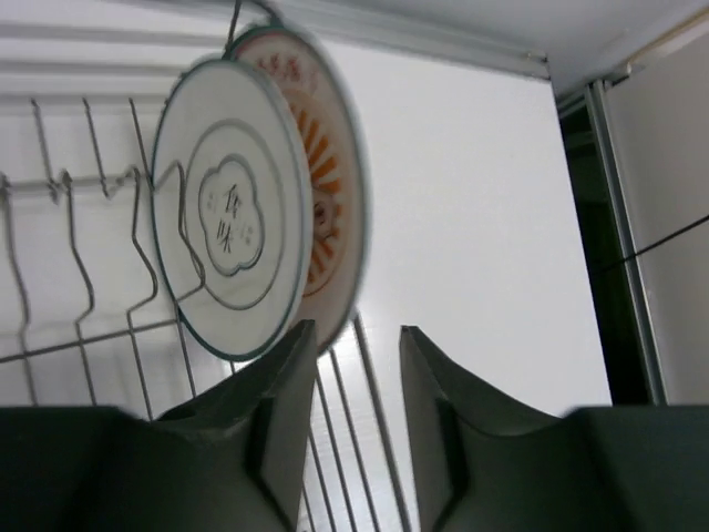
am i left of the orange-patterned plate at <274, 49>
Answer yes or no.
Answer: no
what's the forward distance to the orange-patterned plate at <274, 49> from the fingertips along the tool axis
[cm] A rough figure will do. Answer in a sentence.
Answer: The forward offset of the orange-patterned plate at <274, 49> from the gripper's fingertips along the tool axis is 17 cm.
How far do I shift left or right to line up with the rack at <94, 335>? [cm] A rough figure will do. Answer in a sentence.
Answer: The sideways correction needed to align the end effector with the rack is 18 cm left.
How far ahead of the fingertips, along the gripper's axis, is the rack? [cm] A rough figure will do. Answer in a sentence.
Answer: The along-axis distance from the fingertips to the rack works out to 8 cm.
